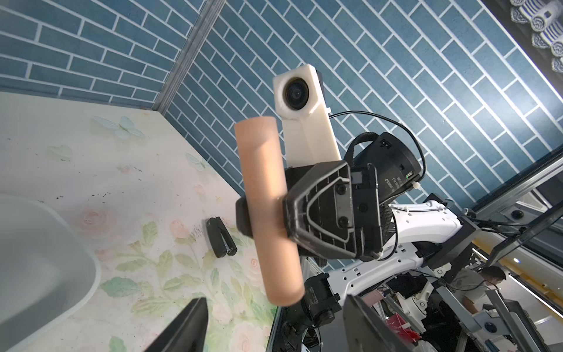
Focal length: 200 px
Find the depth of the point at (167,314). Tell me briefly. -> The depth is 32.6 cm.
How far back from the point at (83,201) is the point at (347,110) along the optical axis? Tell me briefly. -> Close to 26.8 cm.
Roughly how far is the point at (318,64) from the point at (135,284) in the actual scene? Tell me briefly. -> Estimated: 68.0 cm.
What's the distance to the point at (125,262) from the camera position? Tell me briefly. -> Around 33.2 cm.
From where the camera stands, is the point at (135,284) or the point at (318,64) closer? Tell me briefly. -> It's the point at (135,284).
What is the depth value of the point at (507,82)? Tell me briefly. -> I'd say 51.1 cm.
